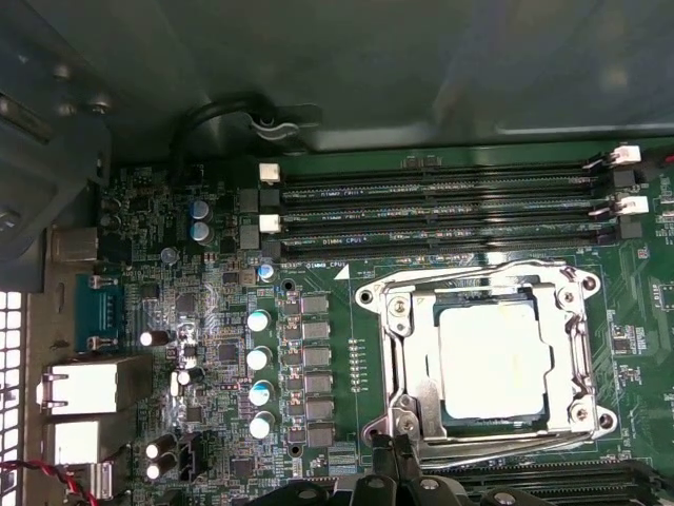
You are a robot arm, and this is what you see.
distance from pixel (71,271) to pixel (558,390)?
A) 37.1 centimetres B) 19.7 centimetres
B
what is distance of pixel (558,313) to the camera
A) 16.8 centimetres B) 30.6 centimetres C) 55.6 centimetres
A
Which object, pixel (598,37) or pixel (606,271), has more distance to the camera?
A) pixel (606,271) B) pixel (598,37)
A
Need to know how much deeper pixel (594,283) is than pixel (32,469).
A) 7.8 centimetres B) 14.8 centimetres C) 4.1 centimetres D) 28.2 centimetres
C
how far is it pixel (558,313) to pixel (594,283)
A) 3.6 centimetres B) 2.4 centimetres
B
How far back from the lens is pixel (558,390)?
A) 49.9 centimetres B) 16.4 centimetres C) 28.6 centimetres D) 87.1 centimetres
B
